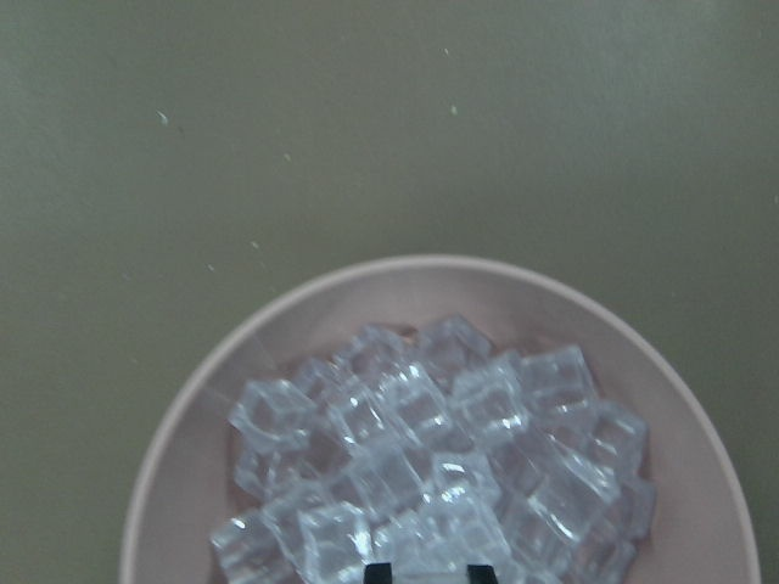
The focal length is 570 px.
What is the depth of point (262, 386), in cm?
21.7
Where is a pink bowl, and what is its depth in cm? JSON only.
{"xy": [701, 540], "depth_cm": 19.5}
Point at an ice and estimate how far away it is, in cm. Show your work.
Position in the image: (272, 414)
Opposite edges: (241, 398), (306, 435)
Size in the image = sqrt((306 - 241)^2 + (435 - 398)^2) = 75 px
True size: about 2.9 cm
Depth = focal length * true size / size in the image = 570 * 2.9 / 75 = 22.0 cm
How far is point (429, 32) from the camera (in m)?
0.313
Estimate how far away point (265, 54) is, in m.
0.309
